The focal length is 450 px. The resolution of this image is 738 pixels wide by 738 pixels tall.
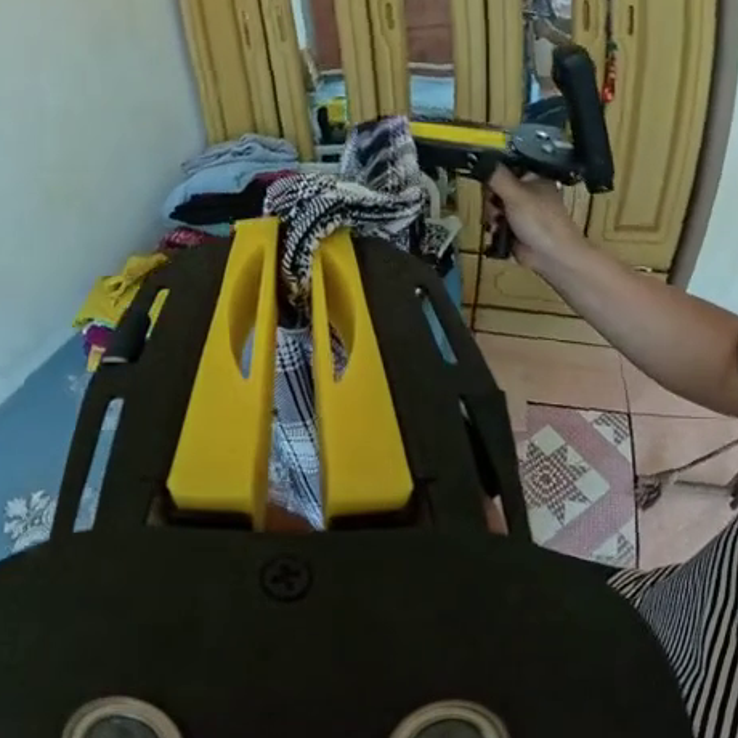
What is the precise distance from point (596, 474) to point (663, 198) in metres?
0.966

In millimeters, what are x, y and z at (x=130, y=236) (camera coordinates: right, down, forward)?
(-770, -401, 1275)

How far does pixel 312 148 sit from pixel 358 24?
474mm

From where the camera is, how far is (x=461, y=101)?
1.216 metres

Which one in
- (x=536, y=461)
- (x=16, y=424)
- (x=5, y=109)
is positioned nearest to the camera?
(x=5, y=109)

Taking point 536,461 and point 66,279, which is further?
point 536,461

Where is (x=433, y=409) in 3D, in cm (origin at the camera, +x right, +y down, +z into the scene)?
(1.2, 0.7, 8.2)

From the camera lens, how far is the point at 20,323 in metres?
0.965

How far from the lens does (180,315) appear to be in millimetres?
87

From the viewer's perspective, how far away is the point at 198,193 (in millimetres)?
1219

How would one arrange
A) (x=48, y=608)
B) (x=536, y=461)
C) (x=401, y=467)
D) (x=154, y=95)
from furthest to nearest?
(x=536, y=461), (x=154, y=95), (x=401, y=467), (x=48, y=608)

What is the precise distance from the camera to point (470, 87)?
117.7 centimetres

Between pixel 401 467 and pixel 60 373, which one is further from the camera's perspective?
pixel 60 373

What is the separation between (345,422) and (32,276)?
1.271 m

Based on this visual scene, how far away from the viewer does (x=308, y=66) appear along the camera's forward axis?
4.073 feet

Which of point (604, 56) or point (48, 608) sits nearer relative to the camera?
point (48, 608)

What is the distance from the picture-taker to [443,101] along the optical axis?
1.257 metres

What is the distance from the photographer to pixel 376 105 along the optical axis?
4.188ft

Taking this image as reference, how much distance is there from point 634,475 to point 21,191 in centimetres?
209.0

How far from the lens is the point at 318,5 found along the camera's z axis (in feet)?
3.525

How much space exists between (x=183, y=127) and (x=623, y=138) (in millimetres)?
1535

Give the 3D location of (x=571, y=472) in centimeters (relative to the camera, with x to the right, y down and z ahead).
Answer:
(70.0, 38.3, 152.2)

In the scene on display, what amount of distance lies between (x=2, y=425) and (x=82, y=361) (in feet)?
0.943
